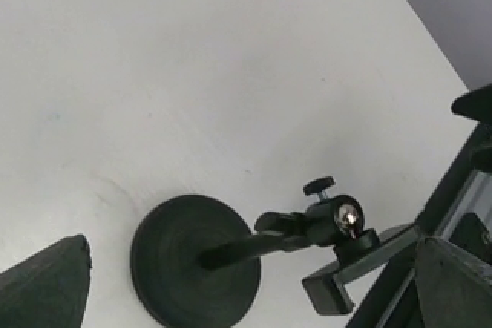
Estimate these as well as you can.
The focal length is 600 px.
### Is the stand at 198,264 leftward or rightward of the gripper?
The stand at 198,264? left.

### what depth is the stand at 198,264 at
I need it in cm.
It's roughly 46.2 centimeters from the lens.

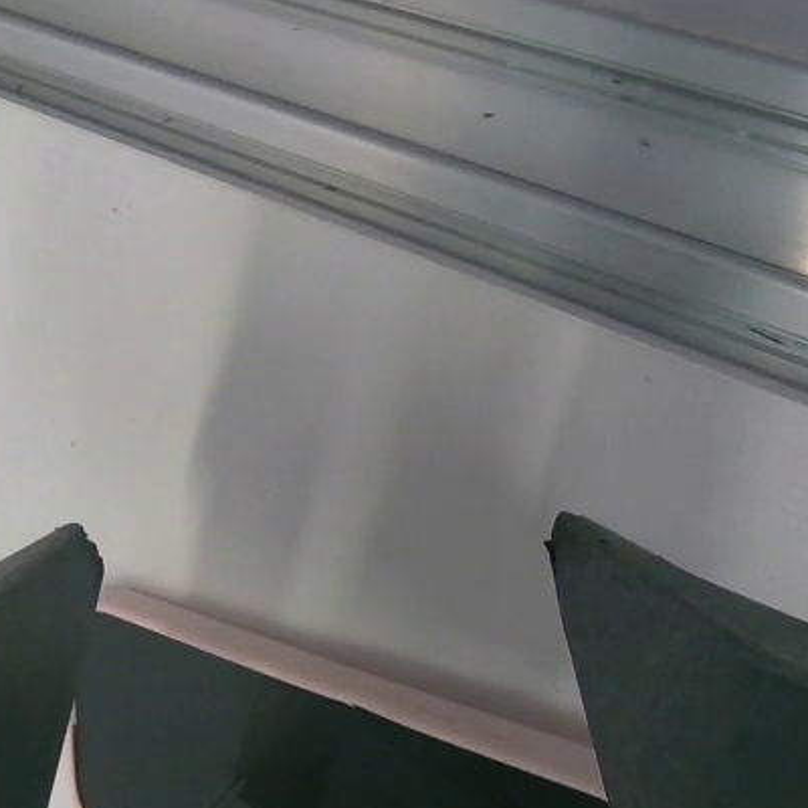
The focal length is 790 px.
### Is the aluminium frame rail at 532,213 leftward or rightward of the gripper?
The aluminium frame rail at 532,213? right.

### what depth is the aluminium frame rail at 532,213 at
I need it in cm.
It's roughly 15.3 centimeters from the lens.

